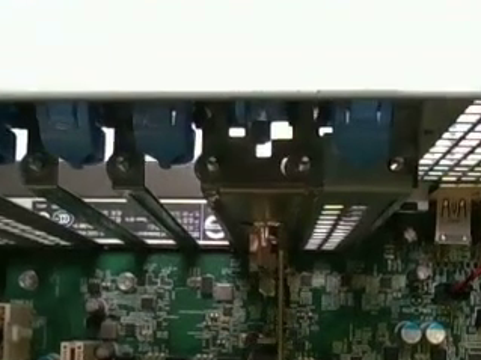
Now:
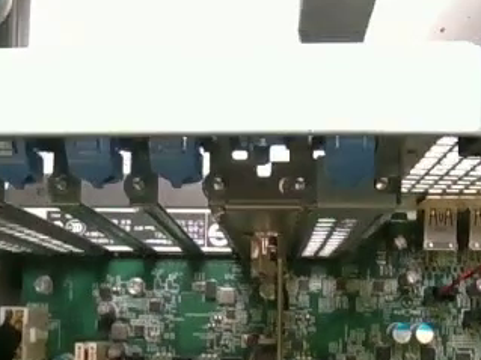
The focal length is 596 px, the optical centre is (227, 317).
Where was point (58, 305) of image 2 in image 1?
[43, 301]
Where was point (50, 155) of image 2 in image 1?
[24, 133]
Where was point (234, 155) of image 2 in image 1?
[230, 133]
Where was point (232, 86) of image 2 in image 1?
[227, 41]
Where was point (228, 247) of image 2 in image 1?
[225, 240]
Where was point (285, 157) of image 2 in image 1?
[288, 134]
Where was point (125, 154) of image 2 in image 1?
[108, 131]
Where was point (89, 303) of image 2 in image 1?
[77, 300]
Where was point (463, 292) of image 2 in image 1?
[477, 289]
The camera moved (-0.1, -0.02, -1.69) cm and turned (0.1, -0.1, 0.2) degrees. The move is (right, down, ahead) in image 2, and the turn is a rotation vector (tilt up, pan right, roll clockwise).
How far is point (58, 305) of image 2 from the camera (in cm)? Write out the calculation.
Match in image 1: (43, 301)
Lens distortion: small
Corrected for the turn = (43, 301) rotated by (-0.1, 0.1, -0.2) degrees = (44, 303)
Disparity in x = 44 − 58 = -14 px
Pixels from centre = 44 − 227 = -183 px
Depth = (focal length × move right − pixels from centre × move ahead) / disparity = (596 × (-0.1) − (-183) × (-1.69)) / (-14) = (-59.6 − 309.27) / (-14) = -368.87 / (-14) = 26.3 cm
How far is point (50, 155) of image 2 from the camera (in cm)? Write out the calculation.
Match in image 1: (24, 133)
Lens distortion: small
Corrected for the turn = (24, 133) rotated by (-0.1, 0.1, -0.2) degrees = (25, 135)
Disparity in x = 25 − 50 = -25 px
Pixels from centre = 25 − 227 = -202 px
Depth = (focal length × move right − pixels from centre × move ahead) / disparity = (596 × (-0.1) − (-202) × (-1.69)) / (-25) = (-59.6 − 341.38) / (-25) = -400.98 / (-25) = 16.0 cm
